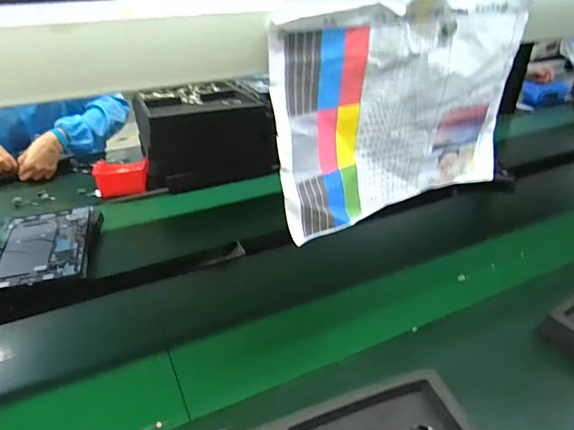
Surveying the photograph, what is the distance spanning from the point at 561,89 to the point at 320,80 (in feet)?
5.741

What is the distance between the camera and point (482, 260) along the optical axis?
32.85 inches

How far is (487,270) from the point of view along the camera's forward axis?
81.2cm

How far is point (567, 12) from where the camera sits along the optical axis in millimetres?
435

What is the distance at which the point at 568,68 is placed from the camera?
2369 millimetres

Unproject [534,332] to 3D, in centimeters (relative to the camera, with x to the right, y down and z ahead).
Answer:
(37.2, 17.6, 64.4)

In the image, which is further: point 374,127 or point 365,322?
point 365,322

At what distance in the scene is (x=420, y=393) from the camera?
0.532 meters

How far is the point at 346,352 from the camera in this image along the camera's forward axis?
2.026 feet

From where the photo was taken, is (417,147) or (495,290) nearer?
(417,147)

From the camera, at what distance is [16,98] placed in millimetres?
275

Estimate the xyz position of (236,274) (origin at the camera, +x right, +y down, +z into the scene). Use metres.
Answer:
(-0.110, 0.129, 0.888)

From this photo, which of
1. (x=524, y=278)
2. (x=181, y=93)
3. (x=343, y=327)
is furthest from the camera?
(x=181, y=93)

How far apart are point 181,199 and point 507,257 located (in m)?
0.735

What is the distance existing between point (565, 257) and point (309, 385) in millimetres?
663

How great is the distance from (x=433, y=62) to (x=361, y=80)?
0.252ft

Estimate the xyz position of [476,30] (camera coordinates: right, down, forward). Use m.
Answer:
(0.183, -0.179, 0.411)

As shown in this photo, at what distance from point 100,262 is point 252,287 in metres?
0.326

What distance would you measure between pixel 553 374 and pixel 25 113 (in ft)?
4.635

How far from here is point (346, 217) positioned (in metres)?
0.423

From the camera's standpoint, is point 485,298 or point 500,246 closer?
point 485,298

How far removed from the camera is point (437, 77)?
41.2 cm

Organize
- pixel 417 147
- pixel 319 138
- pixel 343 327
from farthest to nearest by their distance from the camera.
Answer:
pixel 343 327, pixel 417 147, pixel 319 138
